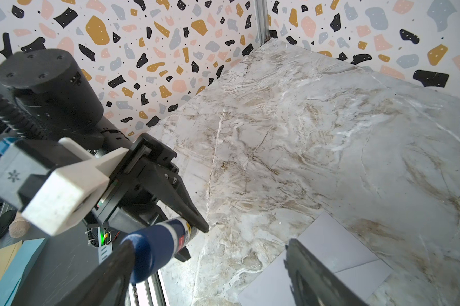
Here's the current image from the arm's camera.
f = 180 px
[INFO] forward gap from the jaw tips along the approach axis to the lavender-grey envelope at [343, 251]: 12.7 centimetres
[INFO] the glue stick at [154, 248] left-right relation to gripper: Left
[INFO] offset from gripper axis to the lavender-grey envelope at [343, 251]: 22.7 centimetres to the right and 19.0 centimetres down
